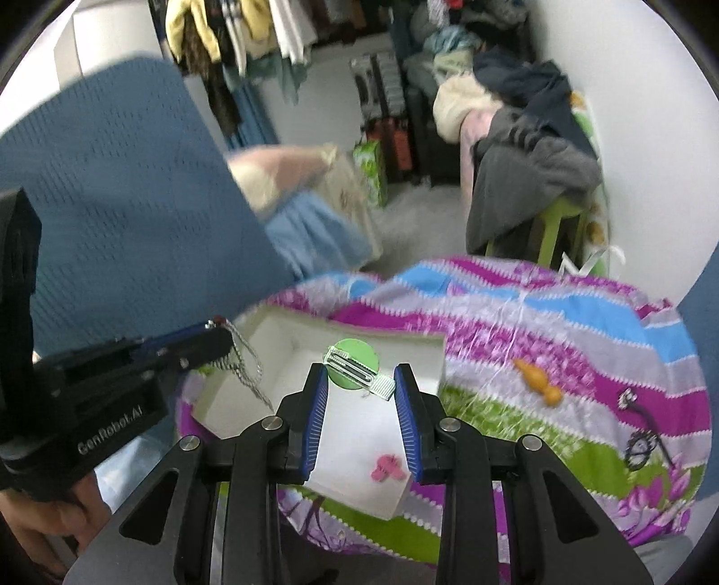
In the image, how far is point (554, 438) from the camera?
0.242 m

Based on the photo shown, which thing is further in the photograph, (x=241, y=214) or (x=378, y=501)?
(x=241, y=214)

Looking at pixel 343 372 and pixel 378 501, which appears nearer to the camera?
pixel 343 372

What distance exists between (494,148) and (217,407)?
87.1 centimetres

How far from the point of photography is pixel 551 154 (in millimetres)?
485

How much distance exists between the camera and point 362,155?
4.088 ft

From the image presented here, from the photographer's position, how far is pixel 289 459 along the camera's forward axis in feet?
0.215

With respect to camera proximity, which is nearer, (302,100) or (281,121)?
(302,100)

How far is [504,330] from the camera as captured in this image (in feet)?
1.138

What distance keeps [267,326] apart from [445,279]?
0.298 metres

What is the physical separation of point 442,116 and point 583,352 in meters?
1.112

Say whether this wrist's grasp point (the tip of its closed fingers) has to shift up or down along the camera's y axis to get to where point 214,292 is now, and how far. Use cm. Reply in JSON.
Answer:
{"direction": "up", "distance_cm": 4.7}

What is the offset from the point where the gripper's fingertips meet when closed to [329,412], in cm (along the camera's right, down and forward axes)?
(-3.8, 11.2, 21.3)

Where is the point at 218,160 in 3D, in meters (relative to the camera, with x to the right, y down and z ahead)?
(-0.192, -0.193, 0.312)

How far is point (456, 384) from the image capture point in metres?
0.322

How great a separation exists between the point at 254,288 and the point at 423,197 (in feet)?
4.349

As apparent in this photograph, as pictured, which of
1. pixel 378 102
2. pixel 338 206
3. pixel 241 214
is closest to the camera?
pixel 241 214

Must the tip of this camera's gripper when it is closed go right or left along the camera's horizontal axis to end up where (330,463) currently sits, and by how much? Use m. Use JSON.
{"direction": "left", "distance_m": 0.034}

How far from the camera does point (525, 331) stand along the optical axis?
0.330 meters

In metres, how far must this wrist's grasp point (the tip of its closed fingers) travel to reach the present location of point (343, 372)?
0.014

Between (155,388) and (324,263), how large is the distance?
1.749 feet

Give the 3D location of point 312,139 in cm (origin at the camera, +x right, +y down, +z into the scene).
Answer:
(-38.9, -137.8, 207.4)

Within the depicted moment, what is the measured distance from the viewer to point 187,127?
0.256 m

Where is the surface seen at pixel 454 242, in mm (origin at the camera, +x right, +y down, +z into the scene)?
(437, -257, 1172)

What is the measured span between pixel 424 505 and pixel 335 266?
508 mm

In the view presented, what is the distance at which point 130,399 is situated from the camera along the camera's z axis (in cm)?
6.6

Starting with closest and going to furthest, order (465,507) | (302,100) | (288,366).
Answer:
1. (465,507)
2. (288,366)
3. (302,100)
